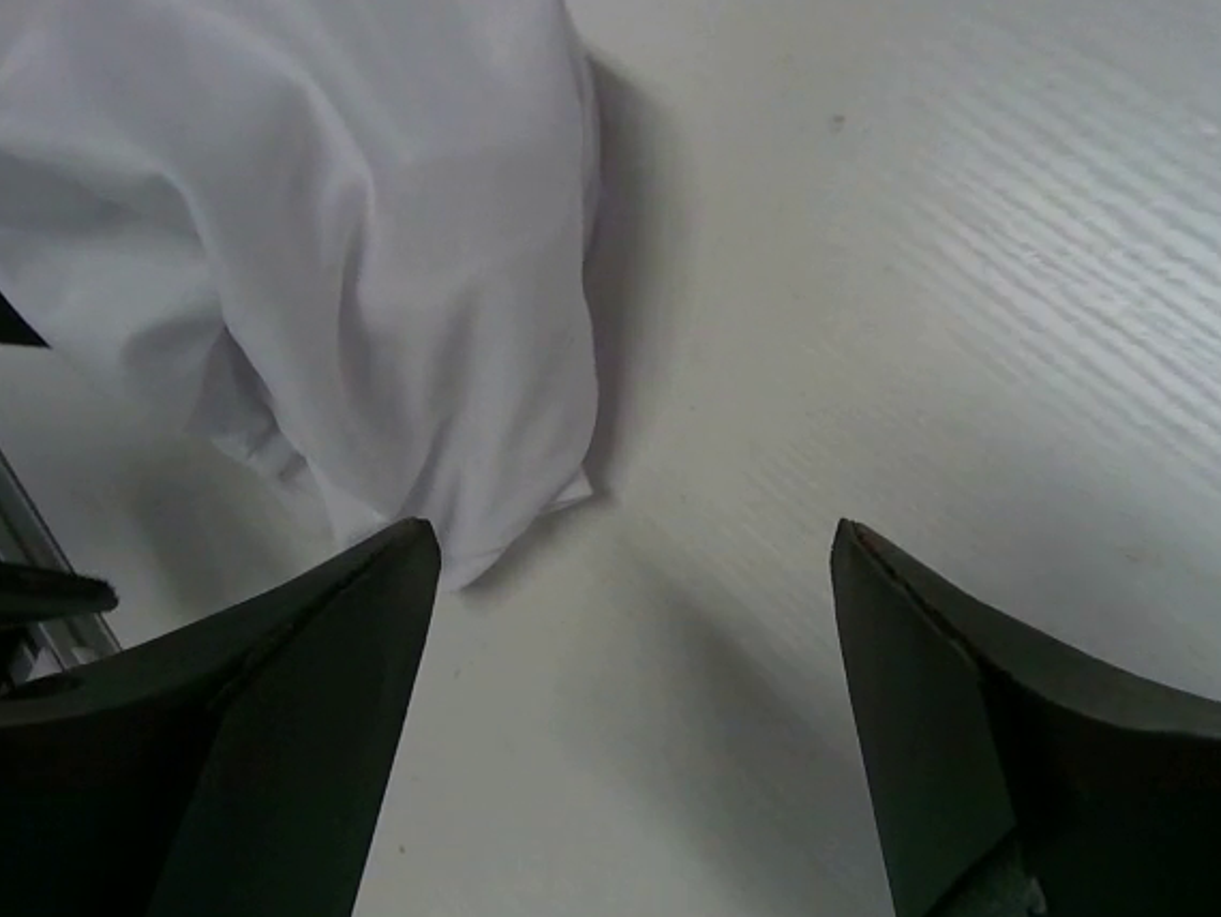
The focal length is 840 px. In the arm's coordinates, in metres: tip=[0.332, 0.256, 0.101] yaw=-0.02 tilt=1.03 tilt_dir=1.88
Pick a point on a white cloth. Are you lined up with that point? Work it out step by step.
White cloth: pixel (290, 153)
Spot straight below the gripper: (794, 524)
Offset right in the image ≈ -0.079 m
Offset up in the image ≈ 0.079 m
Image right, in the arm's axes = (cos(yaw), sin(yaw)) = (cos(-0.02), sin(-0.02)) = (1.000, -0.020)
Image up, in the arm's axes = (-sin(yaw), cos(yaw)) = (0.020, 1.000)
Move = offset right × image right + offset up × image up = -0.079 × (1.000, -0.020) + 0.079 × (0.020, 1.000) = (-0.077, 0.081) m
Goal = tip + move = (0.332, 0.256) + (-0.077, 0.081) = (0.255, 0.337) m
Distance to move = √((-0.077)² + 0.081²) = 0.112 m
Lined up (within 0.02 m)? 0.112 ≥ 0.02, so no
